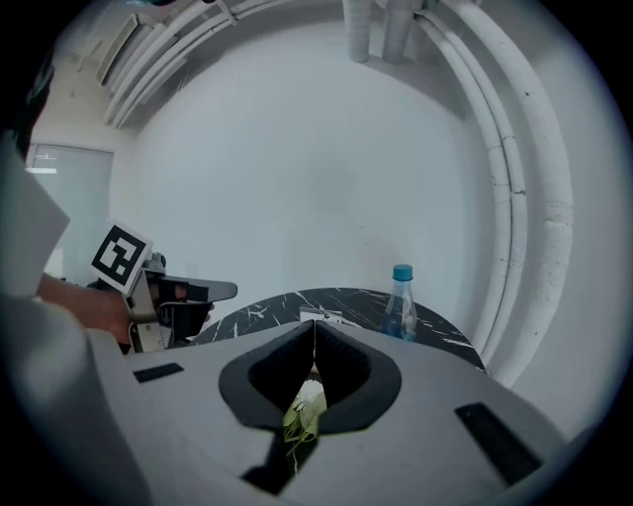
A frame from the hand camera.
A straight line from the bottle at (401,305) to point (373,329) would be 22.3 centimetres long.
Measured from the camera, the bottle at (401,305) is 21.2 centimetres away.
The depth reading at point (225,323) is 46.9 centimetres.
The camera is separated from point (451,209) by 53.3 centimetres.
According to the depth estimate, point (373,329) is 38.5 centimetres from the camera.
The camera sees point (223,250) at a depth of 81.8 centimetres.
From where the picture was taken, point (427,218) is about 56.8 centimetres away.
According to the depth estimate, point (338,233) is 66.5 centimetres from the camera.
